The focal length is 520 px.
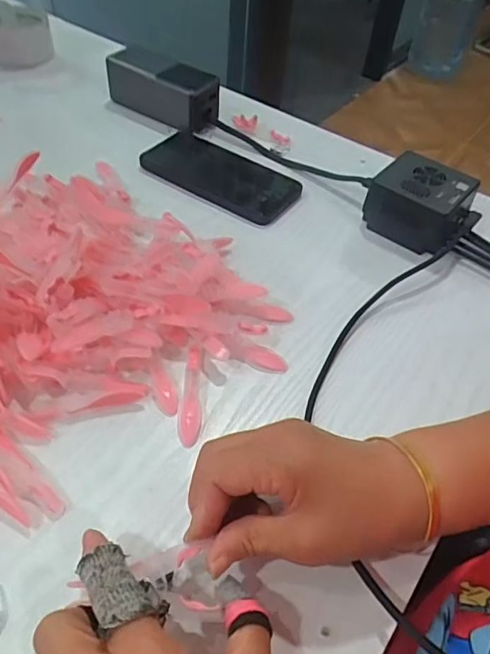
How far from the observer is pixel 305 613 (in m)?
0.271

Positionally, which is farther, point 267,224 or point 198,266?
point 267,224

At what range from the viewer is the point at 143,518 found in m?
0.299

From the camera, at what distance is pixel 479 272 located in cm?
46.9

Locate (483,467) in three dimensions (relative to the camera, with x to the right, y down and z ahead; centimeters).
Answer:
(12.4, 7.3, 27.0)

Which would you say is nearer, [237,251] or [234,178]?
[237,251]

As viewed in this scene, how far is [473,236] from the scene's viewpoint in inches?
19.06

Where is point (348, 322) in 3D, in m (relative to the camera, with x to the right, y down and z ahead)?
(0.083, -0.003, 0.416)

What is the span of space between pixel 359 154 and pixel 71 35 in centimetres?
46.3

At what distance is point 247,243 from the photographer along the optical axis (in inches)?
18.68

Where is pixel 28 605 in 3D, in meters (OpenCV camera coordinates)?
(-0.112, 0.143, 0.265)

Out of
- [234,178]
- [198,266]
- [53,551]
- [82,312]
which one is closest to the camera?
[53,551]

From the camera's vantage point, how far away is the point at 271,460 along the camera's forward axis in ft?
0.801

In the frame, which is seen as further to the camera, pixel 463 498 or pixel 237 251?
pixel 237 251

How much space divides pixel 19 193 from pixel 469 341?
39.9 cm

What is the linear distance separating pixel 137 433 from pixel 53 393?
0.066m

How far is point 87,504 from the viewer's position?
0.995ft

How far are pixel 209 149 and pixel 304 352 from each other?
28.5 centimetres

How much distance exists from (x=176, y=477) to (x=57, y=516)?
7.1 centimetres

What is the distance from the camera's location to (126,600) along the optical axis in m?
0.225

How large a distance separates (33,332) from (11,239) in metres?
0.111

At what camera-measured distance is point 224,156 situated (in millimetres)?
558

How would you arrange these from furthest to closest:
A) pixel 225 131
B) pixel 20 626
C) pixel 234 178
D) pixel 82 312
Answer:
pixel 225 131 > pixel 234 178 > pixel 82 312 > pixel 20 626
